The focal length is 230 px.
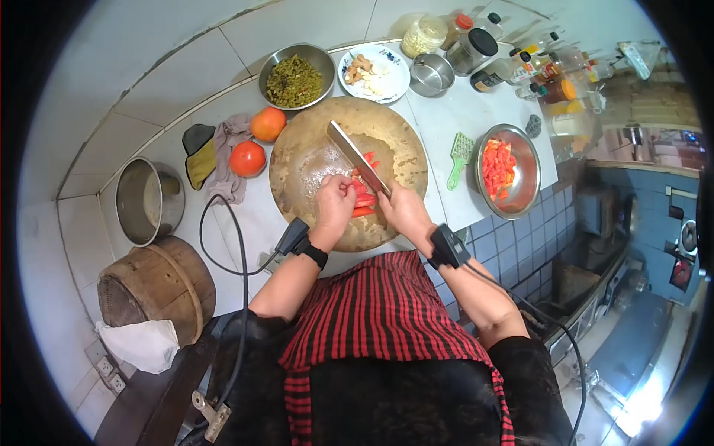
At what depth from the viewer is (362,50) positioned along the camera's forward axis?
49.5 centimetres

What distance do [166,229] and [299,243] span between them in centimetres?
42.6

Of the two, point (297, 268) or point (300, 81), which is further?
point (300, 81)

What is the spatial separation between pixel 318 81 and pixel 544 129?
34.16 inches

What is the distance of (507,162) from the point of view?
0.614 m

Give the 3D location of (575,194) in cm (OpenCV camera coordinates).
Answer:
(237.2, -32.4, 175.2)

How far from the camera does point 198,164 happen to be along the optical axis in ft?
1.575

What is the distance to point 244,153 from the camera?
17.99 inches

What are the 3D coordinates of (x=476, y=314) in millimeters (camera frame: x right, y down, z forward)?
(184, 153, 327)

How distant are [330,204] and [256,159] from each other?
0.722ft

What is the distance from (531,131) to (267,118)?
2.775 ft

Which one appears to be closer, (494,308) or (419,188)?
(494,308)

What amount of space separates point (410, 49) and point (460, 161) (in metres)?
0.355

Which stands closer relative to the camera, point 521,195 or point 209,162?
point 209,162

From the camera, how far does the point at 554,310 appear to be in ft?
5.450

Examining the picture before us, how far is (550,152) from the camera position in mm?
677

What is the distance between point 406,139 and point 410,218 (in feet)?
0.744

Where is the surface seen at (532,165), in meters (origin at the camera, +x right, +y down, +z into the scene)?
(0.558, -0.192, 0.598)

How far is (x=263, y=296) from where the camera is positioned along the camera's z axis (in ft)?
1.084

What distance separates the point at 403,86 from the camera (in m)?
0.526

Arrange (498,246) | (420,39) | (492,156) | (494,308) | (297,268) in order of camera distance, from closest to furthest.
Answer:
1. (494,308)
2. (297,268)
3. (420,39)
4. (492,156)
5. (498,246)

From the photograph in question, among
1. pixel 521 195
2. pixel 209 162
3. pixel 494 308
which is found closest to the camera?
pixel 494 308

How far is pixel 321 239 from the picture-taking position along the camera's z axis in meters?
0.423
